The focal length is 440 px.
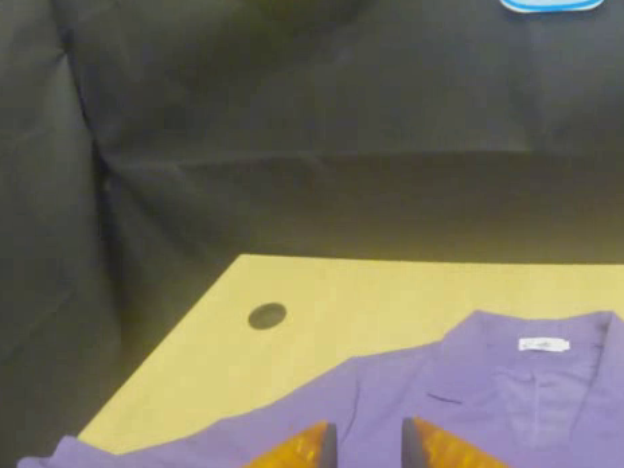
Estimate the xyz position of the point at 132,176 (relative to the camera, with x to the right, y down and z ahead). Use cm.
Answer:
(-36.8, -13.0, 82.5)

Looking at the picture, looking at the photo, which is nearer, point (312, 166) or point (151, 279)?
point (312, 166)

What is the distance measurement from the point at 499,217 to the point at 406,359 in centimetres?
24.9

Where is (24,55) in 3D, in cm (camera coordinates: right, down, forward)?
(-57.8, -39.1, 64.9)

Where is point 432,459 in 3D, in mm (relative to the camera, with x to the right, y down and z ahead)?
(35, 78, 111)

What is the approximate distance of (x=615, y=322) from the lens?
377 mm

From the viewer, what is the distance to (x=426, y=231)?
0.604 metres

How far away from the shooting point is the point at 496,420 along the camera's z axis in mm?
341

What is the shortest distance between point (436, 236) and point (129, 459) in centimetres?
51.6

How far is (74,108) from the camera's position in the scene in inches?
30.55

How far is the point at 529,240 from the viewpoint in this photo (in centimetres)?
53.5

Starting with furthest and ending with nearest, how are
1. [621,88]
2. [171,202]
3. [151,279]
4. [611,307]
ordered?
[151,279], [171,202], [611,307], [621,88]

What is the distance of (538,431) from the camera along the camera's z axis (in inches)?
12.48

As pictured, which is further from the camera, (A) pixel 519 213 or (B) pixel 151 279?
(B) pixel 151 279

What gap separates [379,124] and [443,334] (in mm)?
310

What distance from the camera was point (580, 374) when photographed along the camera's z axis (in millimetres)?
356

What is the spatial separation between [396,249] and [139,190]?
53.6 centimetres

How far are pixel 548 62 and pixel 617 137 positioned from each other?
0.128m

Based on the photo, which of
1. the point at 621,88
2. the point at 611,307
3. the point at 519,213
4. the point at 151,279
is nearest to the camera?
the point at 621,88

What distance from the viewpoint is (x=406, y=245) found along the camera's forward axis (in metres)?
0.636

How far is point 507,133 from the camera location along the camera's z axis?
18.27 inches

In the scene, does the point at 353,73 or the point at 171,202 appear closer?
the point at 353,73

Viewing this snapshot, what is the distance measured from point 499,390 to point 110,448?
0.440 metres
